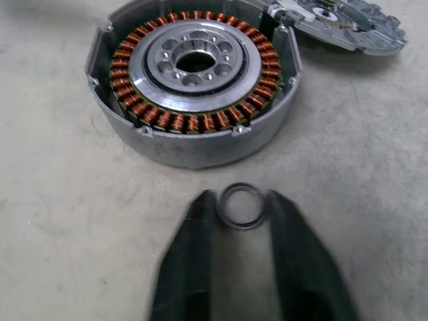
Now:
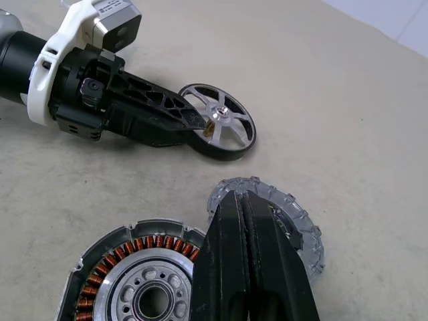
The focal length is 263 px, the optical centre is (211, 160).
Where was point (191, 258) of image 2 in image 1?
[238, 27]
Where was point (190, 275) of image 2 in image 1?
[237, 38]
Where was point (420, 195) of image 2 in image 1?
out of view
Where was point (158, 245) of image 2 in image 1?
[197, 17]
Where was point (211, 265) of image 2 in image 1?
on the gripper
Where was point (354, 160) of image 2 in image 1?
out of view
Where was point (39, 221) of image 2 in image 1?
[68, 27]
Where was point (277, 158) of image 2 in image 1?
out of view
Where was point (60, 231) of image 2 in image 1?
[90, 34]
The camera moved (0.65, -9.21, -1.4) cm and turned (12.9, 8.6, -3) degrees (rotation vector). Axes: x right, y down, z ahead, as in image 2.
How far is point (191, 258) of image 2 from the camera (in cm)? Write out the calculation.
Match in image 1: (238, 27)
Lens distortion: small
Without the rotation = (238, 27) rotated by (-12.9, -8.6, 3) degrees = (203, 96)
Shift in y = 96 − 258 = -162 px
Pixels from centre = 96 − 160 = -64 px
Depth = (focal length × move down − pixels from centre × move ahead) ÷ shift = (263 × (-9.21) − (-64) × (-1.4)) ÷ (-162) = (-2422.23 − 89.6) ÷ (-162) = -2511.83 ÷ (-162) = 15.5 cm
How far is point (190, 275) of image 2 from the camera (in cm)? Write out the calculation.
Match in image 1: (237, 38)
Lens distortion: small
Without the rotation = (237, 38) rotated by (-12.9, -8.6, 3) degrees = (201, 105)
Shift in y = 105 − 275 = -170 px
Pixels from centre = 105 − 160 = -55 px
Depth = (focal length × move down − pixels from centre × move ahead) ÷ shift = (263 × (-9.21) − (-55) × (-1.4)) ÷ (-170) = (-2422.23 − 77) ÷ (-170) = -2499.23 ÷ (-170) = 14.7 cm
